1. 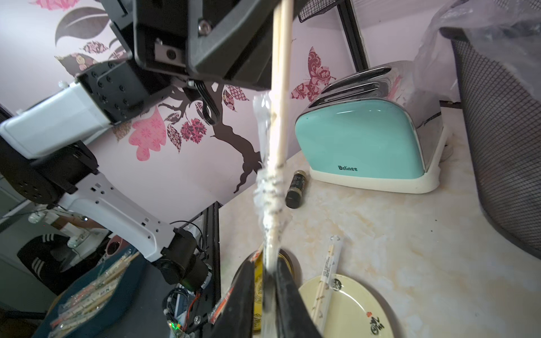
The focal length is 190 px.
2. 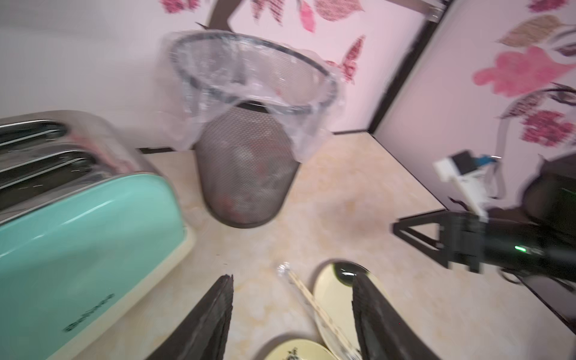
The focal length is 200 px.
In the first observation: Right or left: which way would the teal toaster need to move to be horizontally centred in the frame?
Left
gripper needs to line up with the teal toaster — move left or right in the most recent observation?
Left
